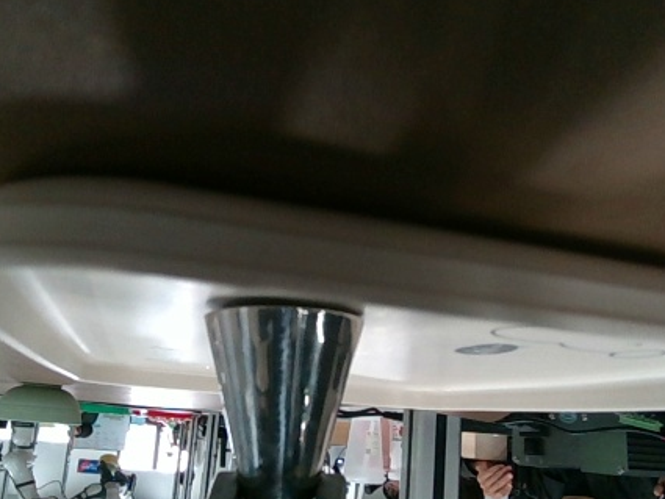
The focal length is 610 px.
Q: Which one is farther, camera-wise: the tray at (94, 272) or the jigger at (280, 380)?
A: The jigger sits farther back.
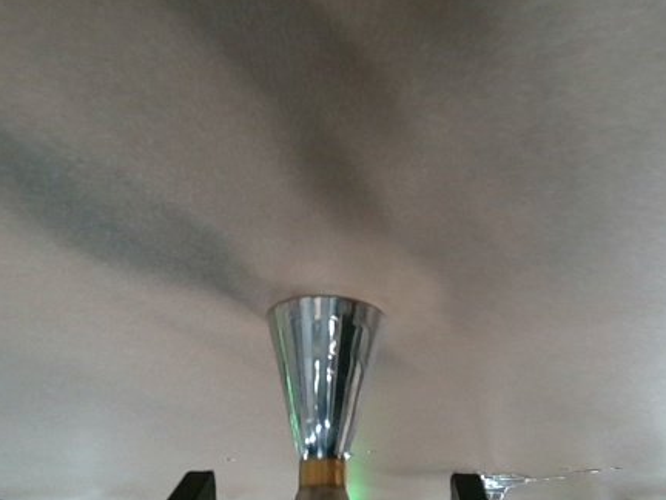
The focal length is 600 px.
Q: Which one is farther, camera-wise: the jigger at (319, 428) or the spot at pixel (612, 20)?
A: The jigger at (319, 428) sits farther back.
